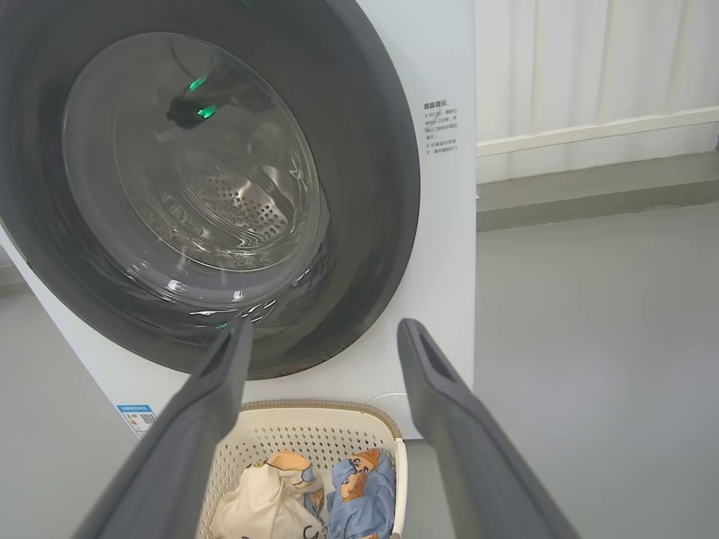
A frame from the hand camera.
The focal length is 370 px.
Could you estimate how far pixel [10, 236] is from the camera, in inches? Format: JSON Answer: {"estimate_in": 15}
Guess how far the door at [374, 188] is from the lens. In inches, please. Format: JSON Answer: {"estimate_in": 14}
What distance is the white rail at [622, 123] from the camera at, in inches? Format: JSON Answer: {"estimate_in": 49}
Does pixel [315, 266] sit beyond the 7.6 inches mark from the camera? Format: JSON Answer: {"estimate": true}
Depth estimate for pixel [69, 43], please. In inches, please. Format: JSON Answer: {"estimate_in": 12}
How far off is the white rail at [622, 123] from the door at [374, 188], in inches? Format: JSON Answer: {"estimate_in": 49}
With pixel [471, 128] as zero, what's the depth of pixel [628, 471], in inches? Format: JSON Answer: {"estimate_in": 6}
